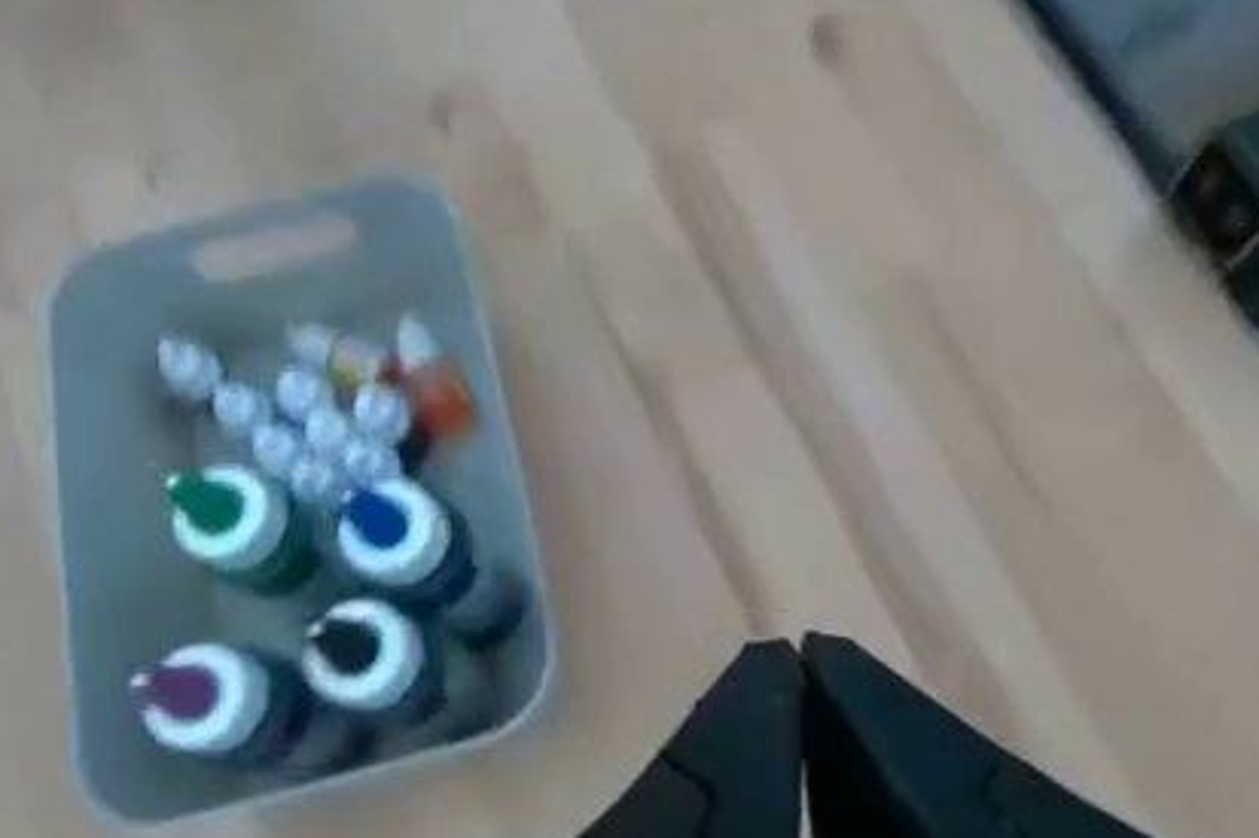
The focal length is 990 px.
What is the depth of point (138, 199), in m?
0.42
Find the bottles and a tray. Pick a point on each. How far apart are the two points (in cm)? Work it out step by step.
Bottles: pixel (297, 525), depth: about 29.9 cm
Tray: pixel (117, 769), depth: about 28.0 cm
Difference in the image plane: about 8.2 cm
Depth difference = 29.9 - 28.0 = 1.9 cm
Straight-line distance = sqrt(difference in the image plane^2 + depth difference^2) = sqrt(8.2^2 + 1.9^2) = 8.4 cm
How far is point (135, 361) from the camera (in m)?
0.34
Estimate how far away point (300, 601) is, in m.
0.36
